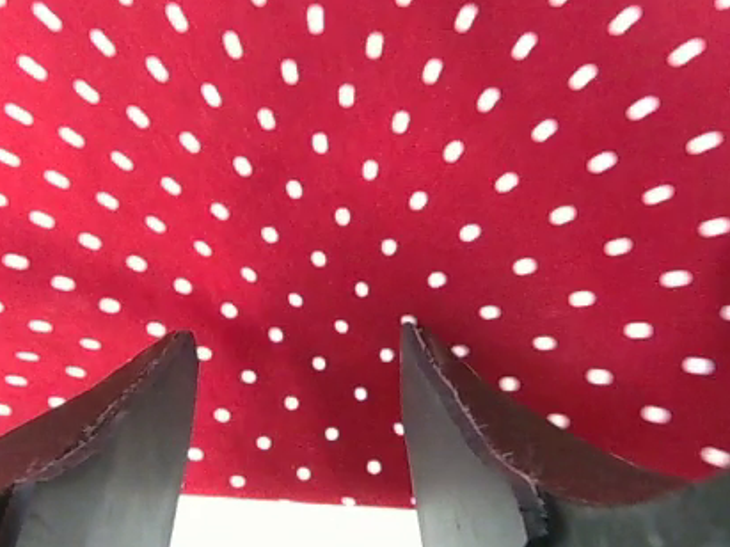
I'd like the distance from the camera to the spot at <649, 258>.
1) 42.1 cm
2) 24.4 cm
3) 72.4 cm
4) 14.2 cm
4
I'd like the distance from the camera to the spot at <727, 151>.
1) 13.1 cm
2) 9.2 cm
1
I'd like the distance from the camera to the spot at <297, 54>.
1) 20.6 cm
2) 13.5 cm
2
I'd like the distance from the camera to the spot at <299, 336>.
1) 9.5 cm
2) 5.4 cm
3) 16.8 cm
3
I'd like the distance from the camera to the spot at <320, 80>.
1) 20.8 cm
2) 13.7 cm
2
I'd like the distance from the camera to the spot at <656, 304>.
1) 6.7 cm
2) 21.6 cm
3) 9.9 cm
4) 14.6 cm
4
